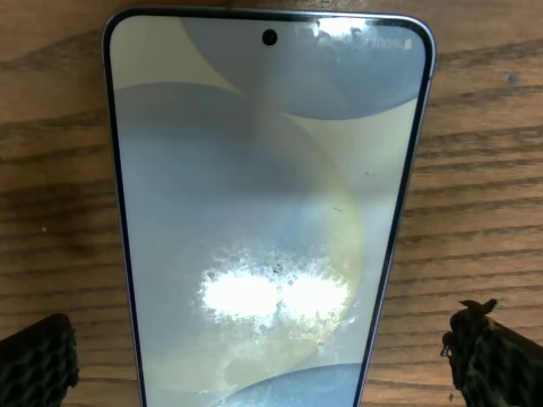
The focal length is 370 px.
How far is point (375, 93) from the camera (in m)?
0.087
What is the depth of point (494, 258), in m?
0.115
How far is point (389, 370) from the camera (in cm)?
13.3
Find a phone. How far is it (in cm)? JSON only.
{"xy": [267, 101], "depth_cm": 8.8}
